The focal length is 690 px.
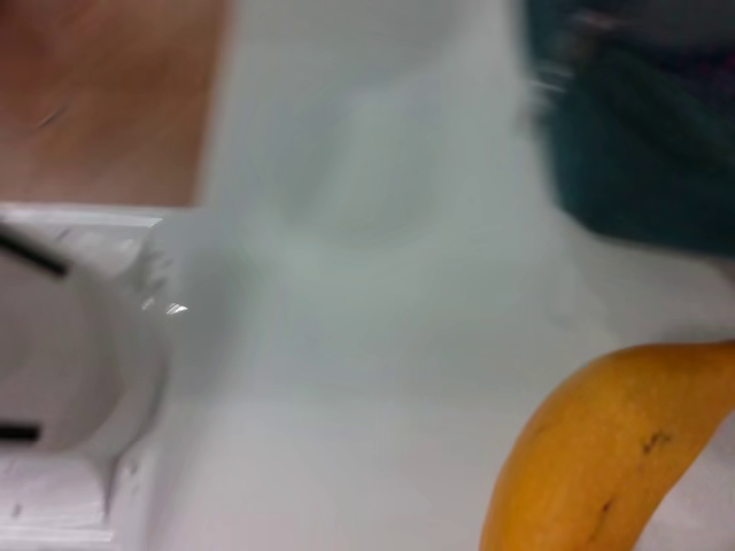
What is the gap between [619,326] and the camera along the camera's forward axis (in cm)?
28.3

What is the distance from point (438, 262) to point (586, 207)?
0.214 ft

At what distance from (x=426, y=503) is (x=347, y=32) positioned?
21.1cm

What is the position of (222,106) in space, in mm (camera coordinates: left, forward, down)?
(72, 327, -80)

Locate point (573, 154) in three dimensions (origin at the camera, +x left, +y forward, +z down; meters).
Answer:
(-0.083, 0.291, -0.051)

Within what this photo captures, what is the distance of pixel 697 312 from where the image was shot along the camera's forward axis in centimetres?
28.2

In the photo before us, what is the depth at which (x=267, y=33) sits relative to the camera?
1.074 feet

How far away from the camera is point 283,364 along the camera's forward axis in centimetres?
29.2

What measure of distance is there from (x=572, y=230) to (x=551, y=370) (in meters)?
0.060

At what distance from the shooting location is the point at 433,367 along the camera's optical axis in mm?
284

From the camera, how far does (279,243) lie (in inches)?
11.99

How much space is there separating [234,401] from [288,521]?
53 mm

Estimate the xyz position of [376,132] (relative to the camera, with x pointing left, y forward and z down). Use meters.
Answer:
(0.000, 0.313, -0.066)

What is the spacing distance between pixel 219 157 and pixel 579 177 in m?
0.159

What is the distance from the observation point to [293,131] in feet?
1.042

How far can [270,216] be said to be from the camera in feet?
1.011

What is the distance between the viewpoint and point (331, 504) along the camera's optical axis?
0.273m
